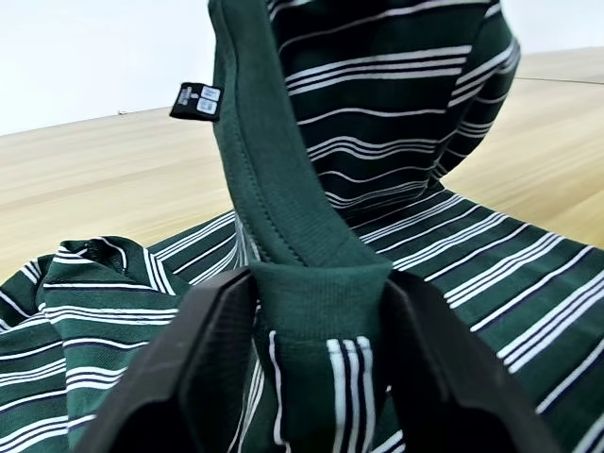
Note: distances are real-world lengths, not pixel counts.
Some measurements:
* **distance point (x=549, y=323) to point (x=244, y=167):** 17.2 cm.
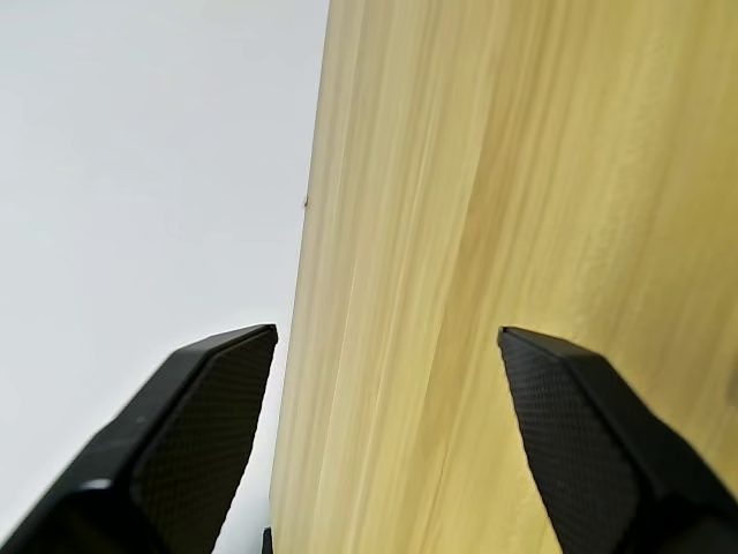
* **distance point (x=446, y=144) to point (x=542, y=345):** 18.3 cm.
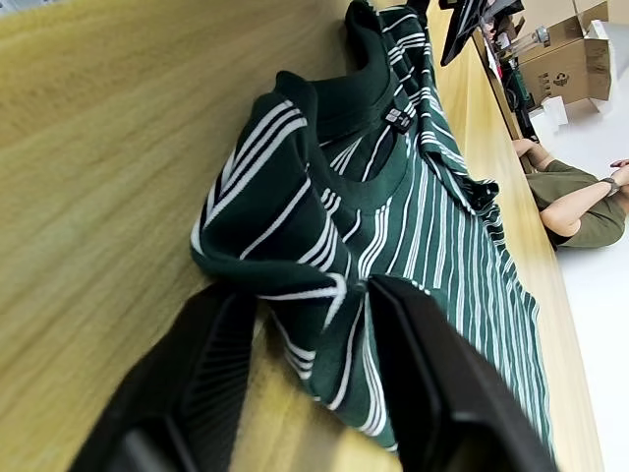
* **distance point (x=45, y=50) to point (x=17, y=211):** 4.6 cm.
